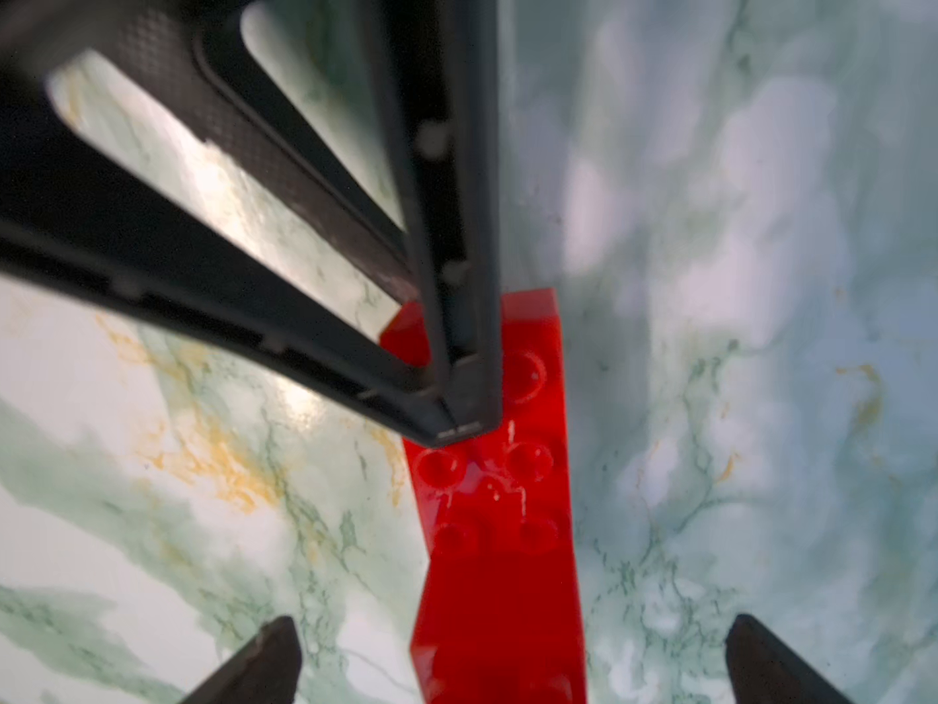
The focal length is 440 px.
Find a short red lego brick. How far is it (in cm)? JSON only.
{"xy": [496, 643], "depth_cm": 7.6}
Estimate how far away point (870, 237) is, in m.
0.11
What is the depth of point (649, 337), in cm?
11.9
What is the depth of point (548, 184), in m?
0.10
